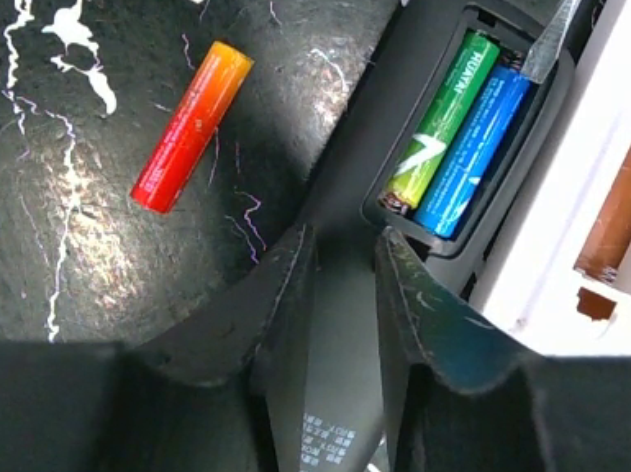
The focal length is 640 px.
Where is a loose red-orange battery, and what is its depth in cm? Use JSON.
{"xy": [189, 148], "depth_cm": 15.1}
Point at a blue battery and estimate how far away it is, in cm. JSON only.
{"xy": [477, 148], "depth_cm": 15.1}
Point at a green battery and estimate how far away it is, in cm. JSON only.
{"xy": [444, 115], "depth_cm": 14.9}
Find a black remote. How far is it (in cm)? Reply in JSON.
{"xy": [364, 140], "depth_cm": 15.0}
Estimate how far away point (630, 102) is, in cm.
16.0
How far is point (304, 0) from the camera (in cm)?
15.9
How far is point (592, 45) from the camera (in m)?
0.167
